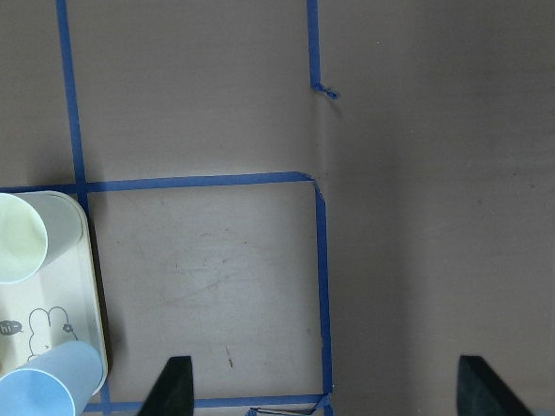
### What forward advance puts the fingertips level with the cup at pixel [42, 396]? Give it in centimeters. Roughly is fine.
26cm.

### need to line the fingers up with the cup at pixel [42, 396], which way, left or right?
Left.

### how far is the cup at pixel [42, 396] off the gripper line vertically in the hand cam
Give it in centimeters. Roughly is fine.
Down: 16cm.

